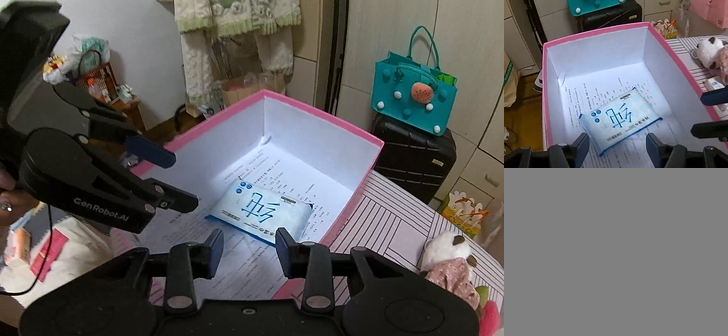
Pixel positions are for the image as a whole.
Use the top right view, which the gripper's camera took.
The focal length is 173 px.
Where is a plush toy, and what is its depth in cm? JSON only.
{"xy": [713, 56], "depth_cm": 32.3}
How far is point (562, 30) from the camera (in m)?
0.96
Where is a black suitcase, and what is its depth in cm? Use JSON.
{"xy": [609, 16], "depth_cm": 78.6}
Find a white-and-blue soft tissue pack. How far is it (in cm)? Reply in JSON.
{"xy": [619, 121], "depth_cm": 28.1}
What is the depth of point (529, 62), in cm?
115.3
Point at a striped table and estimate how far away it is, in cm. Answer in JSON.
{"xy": [684, 49], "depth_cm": 41.1}
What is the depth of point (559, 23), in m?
0.91
